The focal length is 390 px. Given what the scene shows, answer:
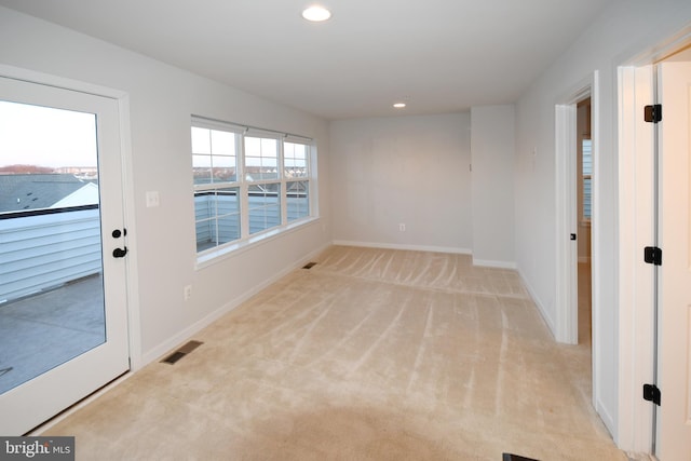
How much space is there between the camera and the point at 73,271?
8.03 feet

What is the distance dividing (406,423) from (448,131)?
5.13 m

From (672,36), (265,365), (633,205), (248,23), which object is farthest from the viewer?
(265,365)

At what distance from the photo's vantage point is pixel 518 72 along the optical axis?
360 cm

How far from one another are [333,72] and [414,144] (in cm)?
335

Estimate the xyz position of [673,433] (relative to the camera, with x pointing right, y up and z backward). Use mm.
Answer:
(1574, -975, -1867)

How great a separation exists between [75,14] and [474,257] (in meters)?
5.29

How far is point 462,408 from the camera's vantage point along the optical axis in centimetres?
235

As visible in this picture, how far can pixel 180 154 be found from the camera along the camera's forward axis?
3338 mm

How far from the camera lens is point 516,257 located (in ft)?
18.0

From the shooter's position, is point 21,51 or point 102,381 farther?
point 102,381

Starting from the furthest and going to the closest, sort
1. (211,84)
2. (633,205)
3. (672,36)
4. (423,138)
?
(423,138)
(211,84)
(633,205)
(672,36)

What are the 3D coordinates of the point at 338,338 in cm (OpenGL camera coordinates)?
(-6, -93, -335)

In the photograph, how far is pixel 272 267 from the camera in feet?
16.4

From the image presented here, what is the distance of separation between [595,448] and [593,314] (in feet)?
2.38

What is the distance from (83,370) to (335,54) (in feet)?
9.15

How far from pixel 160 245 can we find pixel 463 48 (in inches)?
109

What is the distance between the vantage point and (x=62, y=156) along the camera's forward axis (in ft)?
7.70

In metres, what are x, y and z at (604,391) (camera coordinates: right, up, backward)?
(1.46, -0.91, -2.20)

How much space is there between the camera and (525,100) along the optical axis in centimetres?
454

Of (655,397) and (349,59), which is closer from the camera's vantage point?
(655,397)

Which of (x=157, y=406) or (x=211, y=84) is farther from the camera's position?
(x=211, y=84)

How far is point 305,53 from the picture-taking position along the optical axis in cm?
292
